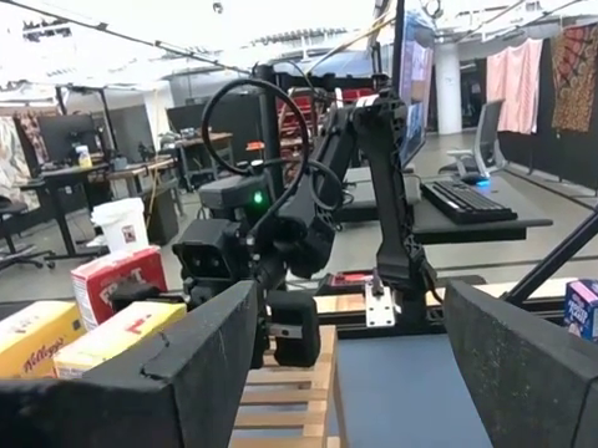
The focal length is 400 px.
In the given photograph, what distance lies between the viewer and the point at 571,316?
556mm

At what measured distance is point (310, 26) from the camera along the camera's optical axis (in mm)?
4971

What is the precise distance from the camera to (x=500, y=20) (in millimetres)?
4866

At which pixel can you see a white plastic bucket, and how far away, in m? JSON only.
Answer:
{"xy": [122, 227], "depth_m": 3.799}

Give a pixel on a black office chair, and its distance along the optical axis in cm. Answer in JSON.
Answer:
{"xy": [5, 209], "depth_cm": 425.7}

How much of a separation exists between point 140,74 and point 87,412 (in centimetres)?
582.5

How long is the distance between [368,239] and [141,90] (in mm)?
3629

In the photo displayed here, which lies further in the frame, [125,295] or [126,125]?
[126,125]

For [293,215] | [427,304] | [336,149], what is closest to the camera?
[293,215]

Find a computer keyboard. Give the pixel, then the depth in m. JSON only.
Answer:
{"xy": [475, 203], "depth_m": 1.105}

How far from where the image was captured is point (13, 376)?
254mm

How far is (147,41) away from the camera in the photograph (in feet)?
16.460

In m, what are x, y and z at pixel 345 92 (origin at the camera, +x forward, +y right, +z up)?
(1.268, 0.147, 0.414)

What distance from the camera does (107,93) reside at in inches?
203.47

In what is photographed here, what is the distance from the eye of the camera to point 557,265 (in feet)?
2.095

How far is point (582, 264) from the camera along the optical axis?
242.6cm

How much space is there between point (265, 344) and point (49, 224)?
5.485 m

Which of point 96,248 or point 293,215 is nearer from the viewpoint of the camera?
point 293,215

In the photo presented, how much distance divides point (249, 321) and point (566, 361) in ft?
0.209

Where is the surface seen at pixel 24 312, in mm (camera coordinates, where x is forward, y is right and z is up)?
(288, -193, -63)
